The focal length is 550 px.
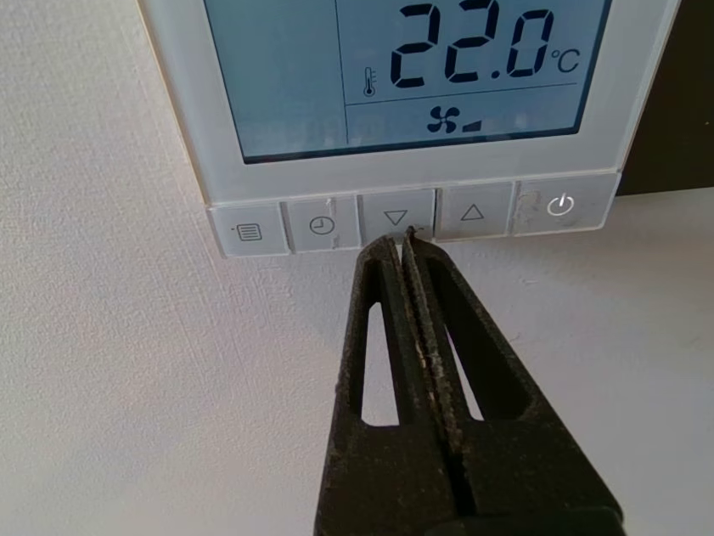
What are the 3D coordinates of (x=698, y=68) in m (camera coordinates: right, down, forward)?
(0.063, -0.037, 0.105)

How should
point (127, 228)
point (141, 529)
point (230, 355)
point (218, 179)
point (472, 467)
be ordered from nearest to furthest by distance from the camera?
1. point (472, 467)
2. point (218, 179)
3. point (127, 228)
4. point (230, 355)
5. point (141, 529)

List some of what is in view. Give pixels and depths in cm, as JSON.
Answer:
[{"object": "down-arrow button", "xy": [397, 218], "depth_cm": 11.7}]

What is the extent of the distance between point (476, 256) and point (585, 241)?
29 millimetres

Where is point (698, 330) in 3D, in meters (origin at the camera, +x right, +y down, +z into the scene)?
(0.109, 0.020, 0.180)

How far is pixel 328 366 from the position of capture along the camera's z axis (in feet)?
0.59

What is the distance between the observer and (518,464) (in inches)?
2.92

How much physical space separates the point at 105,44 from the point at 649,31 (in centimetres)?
10.0

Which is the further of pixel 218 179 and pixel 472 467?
pixel 218 179

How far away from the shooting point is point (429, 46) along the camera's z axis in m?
0.09

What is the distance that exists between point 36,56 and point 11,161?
0.092 feet

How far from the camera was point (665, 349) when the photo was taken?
185 mm

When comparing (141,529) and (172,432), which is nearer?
(172,432)

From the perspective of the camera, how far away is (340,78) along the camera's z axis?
0.319ft

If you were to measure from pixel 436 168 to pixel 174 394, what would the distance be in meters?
0.12

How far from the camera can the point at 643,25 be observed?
9.3cm

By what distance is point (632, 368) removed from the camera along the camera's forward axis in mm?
191

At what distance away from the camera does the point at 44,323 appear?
157mm
